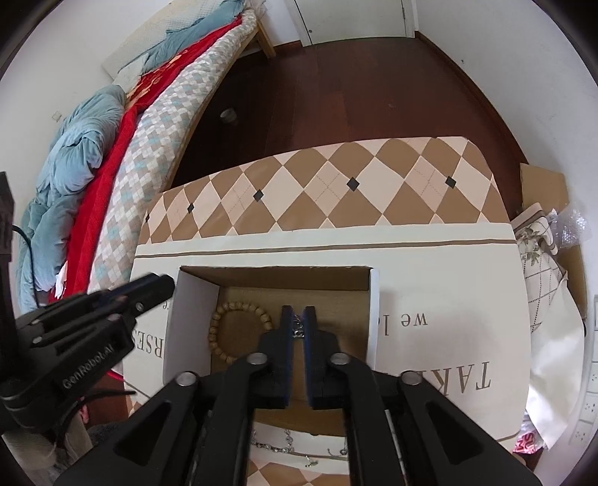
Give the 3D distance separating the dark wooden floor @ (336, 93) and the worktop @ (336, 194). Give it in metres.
1.062
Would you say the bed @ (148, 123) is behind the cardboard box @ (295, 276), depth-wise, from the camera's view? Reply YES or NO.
YES
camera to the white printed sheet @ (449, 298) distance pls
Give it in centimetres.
18.6
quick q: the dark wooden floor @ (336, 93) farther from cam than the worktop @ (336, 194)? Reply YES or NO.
YES
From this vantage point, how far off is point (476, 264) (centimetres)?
18.5
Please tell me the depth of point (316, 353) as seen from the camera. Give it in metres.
0.082
